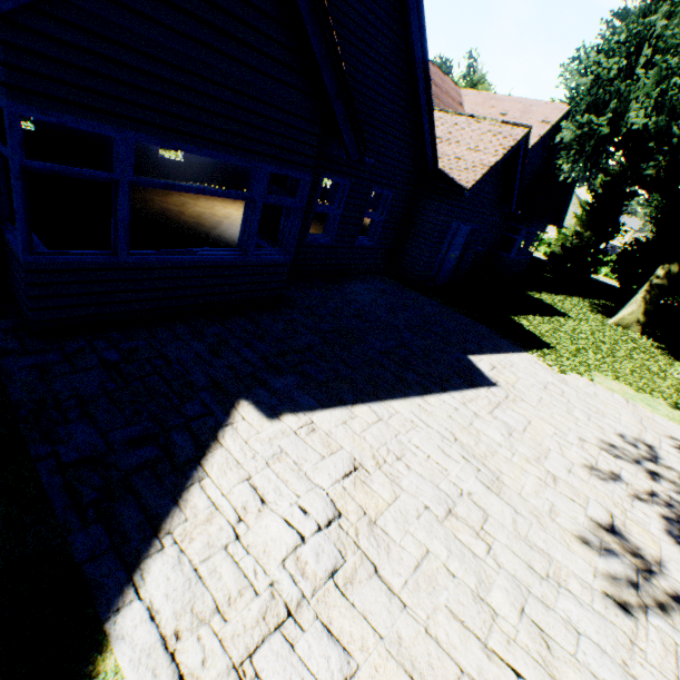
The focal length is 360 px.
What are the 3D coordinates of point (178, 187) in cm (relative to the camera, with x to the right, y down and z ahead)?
(-220, -208, 479)

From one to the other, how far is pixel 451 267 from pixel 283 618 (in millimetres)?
12797

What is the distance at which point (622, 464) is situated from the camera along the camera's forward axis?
5865 millimetres

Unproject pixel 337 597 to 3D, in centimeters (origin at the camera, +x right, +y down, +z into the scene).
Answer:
(-2, 203, 283)

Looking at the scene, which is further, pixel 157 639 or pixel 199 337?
pixel 199 337

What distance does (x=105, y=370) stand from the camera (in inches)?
167

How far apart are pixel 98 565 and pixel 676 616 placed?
5318 mm

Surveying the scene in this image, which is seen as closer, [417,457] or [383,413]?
[417,457]

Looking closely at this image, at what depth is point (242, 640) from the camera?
241 cm

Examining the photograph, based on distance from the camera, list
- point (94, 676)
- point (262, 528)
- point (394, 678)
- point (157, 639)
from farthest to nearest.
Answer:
point (262, 528) → point (394, 678) → point (157, 639) → point (94, 676)

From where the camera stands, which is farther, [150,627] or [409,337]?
[409,337]

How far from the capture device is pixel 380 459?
432cm

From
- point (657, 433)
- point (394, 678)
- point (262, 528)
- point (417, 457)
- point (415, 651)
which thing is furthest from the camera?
point (657, 433)

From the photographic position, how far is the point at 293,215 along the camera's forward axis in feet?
21.9

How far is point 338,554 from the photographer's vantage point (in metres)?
3.14

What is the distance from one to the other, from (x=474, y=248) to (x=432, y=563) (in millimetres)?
13083

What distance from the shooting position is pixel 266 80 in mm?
4933

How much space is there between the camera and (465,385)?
6.69 meters

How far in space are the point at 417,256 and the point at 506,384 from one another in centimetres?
577

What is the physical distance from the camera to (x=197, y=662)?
7.38 ft

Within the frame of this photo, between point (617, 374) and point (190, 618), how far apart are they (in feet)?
37.3

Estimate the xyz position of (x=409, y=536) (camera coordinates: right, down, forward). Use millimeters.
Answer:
(671, 1920, 3503)

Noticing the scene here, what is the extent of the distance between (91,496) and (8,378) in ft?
6.16
